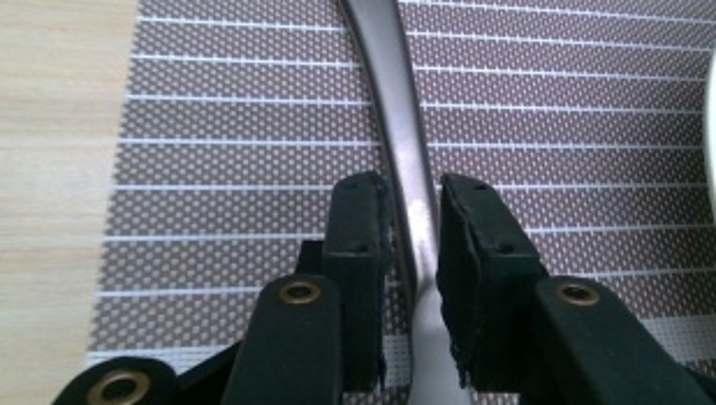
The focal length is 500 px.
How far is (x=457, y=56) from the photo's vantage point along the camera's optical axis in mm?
151

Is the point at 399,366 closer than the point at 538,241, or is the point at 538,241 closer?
the point at 399,366

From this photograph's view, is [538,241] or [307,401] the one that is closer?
[307,401]

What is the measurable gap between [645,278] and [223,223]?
11.1cm

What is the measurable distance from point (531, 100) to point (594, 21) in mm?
44

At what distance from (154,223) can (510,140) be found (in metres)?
0.097

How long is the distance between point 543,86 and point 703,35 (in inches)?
2.80

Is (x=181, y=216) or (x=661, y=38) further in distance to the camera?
(x=661, y=38)

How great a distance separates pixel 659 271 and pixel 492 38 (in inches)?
3.29

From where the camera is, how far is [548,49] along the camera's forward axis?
0.517 ft

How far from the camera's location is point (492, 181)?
13.7 centimetres

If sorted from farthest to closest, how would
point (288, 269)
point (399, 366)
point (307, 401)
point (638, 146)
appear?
point (638, 146) > point (288, 269) > point (399, 366) > point (307, 401)

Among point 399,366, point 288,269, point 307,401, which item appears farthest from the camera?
point 288,269

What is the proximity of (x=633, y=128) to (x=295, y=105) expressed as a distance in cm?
10.2

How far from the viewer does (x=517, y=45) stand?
0.156 meters

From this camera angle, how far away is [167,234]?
0.119 meters

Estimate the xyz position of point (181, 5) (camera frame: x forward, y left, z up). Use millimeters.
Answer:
(143, 50, 56)

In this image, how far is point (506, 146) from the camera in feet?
0.464

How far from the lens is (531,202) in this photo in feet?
0.447

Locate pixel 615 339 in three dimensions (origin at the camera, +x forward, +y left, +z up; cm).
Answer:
(6.1, -3.1, -1.7)

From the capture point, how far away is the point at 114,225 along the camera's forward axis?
4.63 inches

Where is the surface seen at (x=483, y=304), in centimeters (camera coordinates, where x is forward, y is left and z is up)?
(7.6, -1.9, -1.5)

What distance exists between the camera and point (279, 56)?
141mm
